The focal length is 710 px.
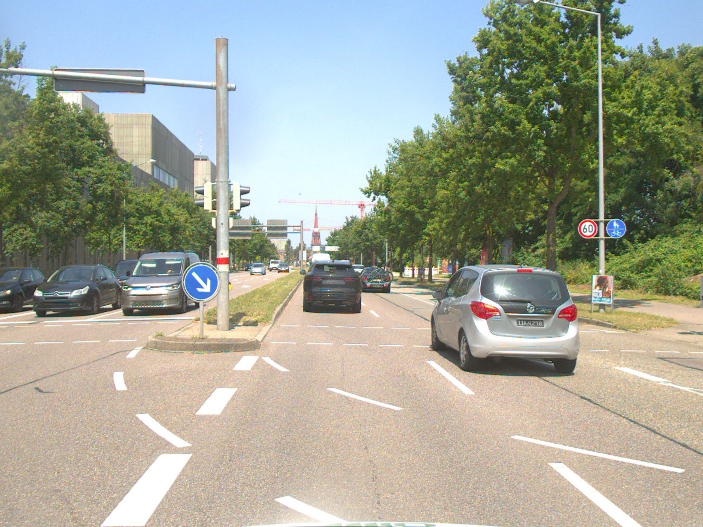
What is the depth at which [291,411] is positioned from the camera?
7.30 metres

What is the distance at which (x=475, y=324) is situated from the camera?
1014cm

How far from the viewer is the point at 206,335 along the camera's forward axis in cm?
1313

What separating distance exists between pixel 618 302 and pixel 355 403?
72.6 feet

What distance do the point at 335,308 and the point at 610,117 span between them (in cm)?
1187

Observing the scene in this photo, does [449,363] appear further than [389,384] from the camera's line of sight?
Yes

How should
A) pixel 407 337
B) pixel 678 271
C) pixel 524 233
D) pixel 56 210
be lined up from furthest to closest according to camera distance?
pixel 524 233
pixel 56 210
pixel 678 271
pixel 407 337

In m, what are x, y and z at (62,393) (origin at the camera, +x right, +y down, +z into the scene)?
(-3.33, 1.43, 8.13)

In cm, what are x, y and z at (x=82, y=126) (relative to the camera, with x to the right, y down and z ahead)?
(-1818, -884, 4770)

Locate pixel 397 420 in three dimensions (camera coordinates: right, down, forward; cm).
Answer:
(46, 150, 713)

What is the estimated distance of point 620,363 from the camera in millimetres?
11925

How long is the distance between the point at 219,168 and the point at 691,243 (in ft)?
88.6

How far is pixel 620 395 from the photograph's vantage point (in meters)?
8.84

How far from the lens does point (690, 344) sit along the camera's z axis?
50.8ft

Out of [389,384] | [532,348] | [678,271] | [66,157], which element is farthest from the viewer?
[66,157]

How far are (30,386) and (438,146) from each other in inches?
1240

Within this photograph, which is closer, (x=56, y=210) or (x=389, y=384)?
(x=389, y=384)

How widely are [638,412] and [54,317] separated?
1702cm

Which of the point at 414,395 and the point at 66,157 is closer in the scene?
the point at 414,395

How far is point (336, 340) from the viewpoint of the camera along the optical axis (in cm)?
1429

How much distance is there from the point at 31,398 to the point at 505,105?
22136mm

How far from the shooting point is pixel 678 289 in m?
30.7

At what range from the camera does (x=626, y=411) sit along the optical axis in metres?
7.75
